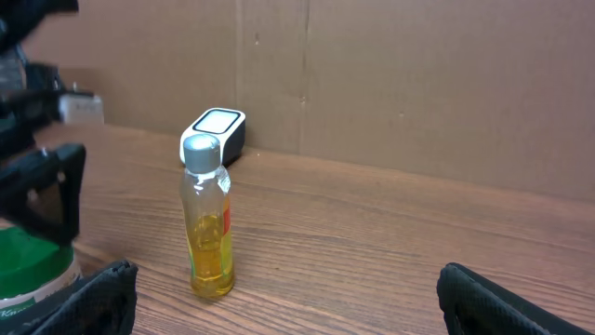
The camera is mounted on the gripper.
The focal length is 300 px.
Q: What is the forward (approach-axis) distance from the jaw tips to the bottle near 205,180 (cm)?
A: The bottle near 205,180 lies ahead of the gripper tips, along the gripper axis, by 16.2 centimetres.
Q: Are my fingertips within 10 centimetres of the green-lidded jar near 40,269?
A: No.
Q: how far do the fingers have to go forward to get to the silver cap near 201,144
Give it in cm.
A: The along-axis distance from the fingertips to the silver cap near 201,144 works out to 16.6 centimetres.
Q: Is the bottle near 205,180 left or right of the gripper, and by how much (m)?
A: Lining my fingers up with the bottle near 205,180 takes a sideways move of 0.078 metres to the left.
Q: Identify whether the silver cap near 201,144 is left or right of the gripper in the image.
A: To center on the silver cap near 201,144, the arm must translate left.
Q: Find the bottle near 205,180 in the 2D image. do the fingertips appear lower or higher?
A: In the 2D image, the fingertips appear lower than the bottle near 205,180.
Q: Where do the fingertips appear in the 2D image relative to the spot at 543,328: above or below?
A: The fingertips appear above the spot at 543,328 in the 2D image.
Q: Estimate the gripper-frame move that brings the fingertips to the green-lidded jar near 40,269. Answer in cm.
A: The hand-frame displacement from the fingertips to the green-lidded jar near 40,269 is 19.5 centimetres to the left, 9.5 centimetres down and 10.2 centimetres forward.
